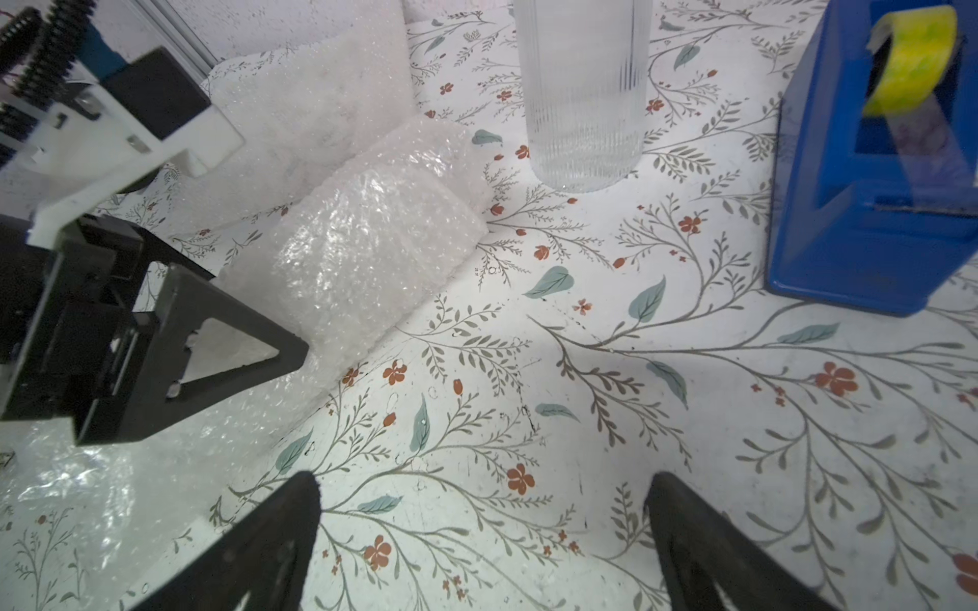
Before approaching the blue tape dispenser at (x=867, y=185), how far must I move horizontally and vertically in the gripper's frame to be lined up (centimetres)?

right by 15.3 cm, up by 6.5 cm

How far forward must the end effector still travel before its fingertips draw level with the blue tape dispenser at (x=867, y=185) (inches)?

3.2 in

